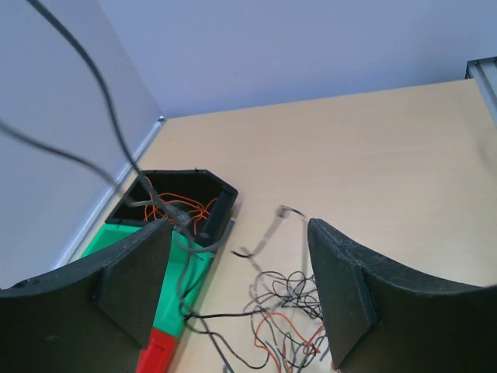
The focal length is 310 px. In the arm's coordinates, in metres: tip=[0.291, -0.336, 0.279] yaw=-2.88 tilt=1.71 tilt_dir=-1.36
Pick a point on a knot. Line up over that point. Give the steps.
Knot: at (294, 298)
Spot straight below the gripper: below the image
Offset right in the image ≈ -0.020 m
Offset up in the image ≈ 0.093 m
Image right, in the arm's axes = (cos(yaw), sin(yaw)) = (cos(-2.88), sin(-2.88)) = (-0.966, -0.259)
Image up, in the arm's axes = (-sin(yaw), cos(yaw)) = (0.259, -0.966)
Move = offset right * image right + offset up * image up = -0.020 * (-0.966, -0.259) + 0.093 * (0.259, -0.966) = (0.043, -0.085) m
New position = tip + move = (0.291, -0.336) + (0.043, -0.085) = (0.334, -0.421) m
Distance to move = sqrt(0.043^2 + (-0.085)^2) = 0.095 m
Lined up to begin with (within 0.02 m)? 0.095 >= 0.02, so no
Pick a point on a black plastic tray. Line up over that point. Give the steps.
Black plastic tray: at (221, 205)
Spot straight below the gripper: below the image
Offset right in the image ≈ -0.111 m
Offset up in the image ≈ 0.244 m
Image right, in the arm's axes = (cos(yaw), sin(yaw)) = (cos(-2.88), sin(-2.88)) = (-0.966, -0.259)
Image up, in the arm's axes = (-sin(yaw), cos(yaw)) = (0.259, -0.966)
Move = offset right * image right + offset up * image up = -0.111 * (-0.966, -0.259) + 0.244 * (0.259, -0.966) = (0.170, -0.207) m
New position = tip + move = (0.291, -0.336) + (0.170, -0.207) = (0.461, -0.543) m
Distance to move = sqrt(0.170^2 + (-0.207)^2) = 0.268 m
Lined up to begin with (within 0.02 m)? 0.268 >= 0.02, so no
